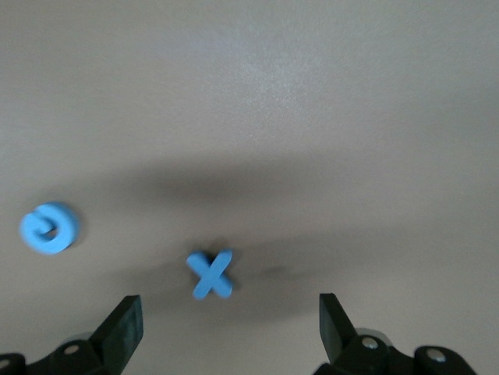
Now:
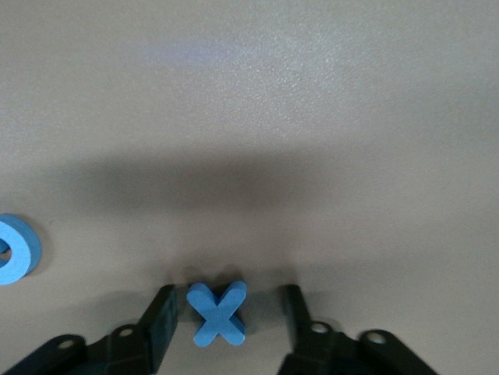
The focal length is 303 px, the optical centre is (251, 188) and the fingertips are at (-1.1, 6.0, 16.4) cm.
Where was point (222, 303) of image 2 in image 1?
[213, 265]
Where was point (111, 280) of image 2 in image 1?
[132, 251]
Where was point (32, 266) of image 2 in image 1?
[72, 240]
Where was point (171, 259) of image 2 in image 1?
[179, 235]
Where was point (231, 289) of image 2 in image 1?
[220, 254]
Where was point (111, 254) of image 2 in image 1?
[135, 232]
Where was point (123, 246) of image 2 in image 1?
[143, 226]
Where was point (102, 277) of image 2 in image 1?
[126, 249]
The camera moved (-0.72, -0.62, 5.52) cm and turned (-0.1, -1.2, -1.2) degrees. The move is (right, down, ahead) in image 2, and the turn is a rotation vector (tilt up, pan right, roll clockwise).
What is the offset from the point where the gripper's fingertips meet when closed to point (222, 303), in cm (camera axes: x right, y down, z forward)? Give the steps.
Match in image 1: (213, 265)
Lens distortion: small
With the camera's turn undone = (213, 265) rotated by (0.1, 1.2, 1.2) degrees = (218, 264)
Shift in y = 264 - 303 = -39 px
Pixels from centre = 264 - 188 = 76 px
Depth = (focal length * move down - pixels from centre * move ahead) / shift = (303 * (-0.62) - 76 * 5.52) / (-39) = (-187.86 - 419.52) / (-39) = -607.38 / (-39) = 15.6 cm
Right of the camera = (x - centre x) * depth / focal length = (222 - 251) * 15.6 / 303 = -1.5 cm
Down from the camera = (y - centre y) * depth / focal length = (303 - 188) * 15.6 / 303 = 5.9 cm
From the fingertips = (right, down, depth) - fingertips = (-1.5, 5.9, 15.6) - (-1.1, 6.0, 16.4) = (-0.4, -0.1, -0.8) cm
If I closed now, would that point be between the fingertips? yes
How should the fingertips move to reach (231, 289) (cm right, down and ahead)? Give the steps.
Match in image 1: (220, 254)
Lens distortion: small
With the camera's turn undone = (220, 254) rotated by (0.1, 1.2, 1.2) degrees = (225, 253)
Shift in y = 253 - 289 = -36 px
Pixels from centre = 253 - 188 = 65 px
Depth = (focal length * move down - pixels from centre * move ahead) / shift = (303 * (-0.62) - 65 * 5.52) / (-36) = (-187.86 - 358.8) / (-36) = -546.66 / (-36) = 15.2 cm
Right of the camera = (x - centre x) * depth / focal length = (231 - 251) * 15.2 / 303 = -1.0 cm
Down from the camera = (y - centre y) * depth / focal length = (289 - 188) * 15.2 / 303 = 5.1 cm
From the fingertips = (right, down, depth) - fingertips = (-1.0, 5.1, 15.2) - (-1.1, 6.0, 16.4) = (0.1, -0.9, -1.2) cm
If I closed now, would that point be between the fingertips? maybe
